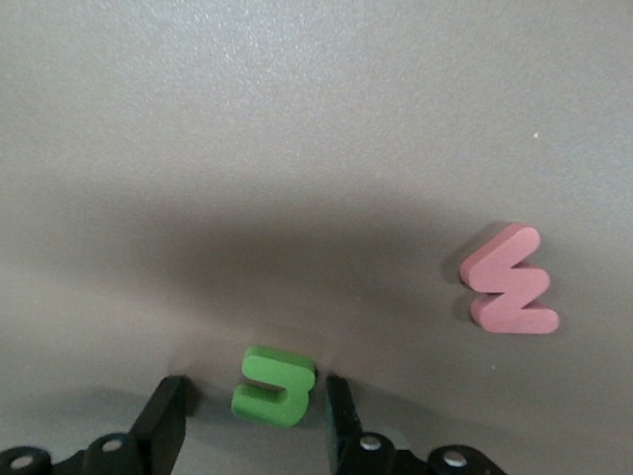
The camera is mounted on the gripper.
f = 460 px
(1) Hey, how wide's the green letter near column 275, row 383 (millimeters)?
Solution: 22 mm
